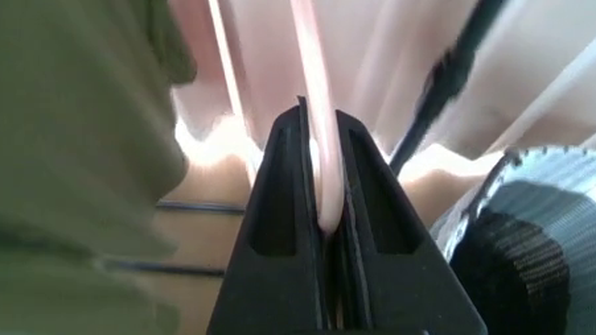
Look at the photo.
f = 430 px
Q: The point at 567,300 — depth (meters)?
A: Roughly 0.910 m.
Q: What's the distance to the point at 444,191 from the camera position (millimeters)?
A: Approximately 1087 mm.
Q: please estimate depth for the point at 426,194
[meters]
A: I'd estimate 1.102 m.
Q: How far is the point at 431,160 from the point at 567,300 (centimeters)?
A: Estimated: 41.6 cm.
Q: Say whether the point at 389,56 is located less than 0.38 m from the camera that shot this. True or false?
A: false
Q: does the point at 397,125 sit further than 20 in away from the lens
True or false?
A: true
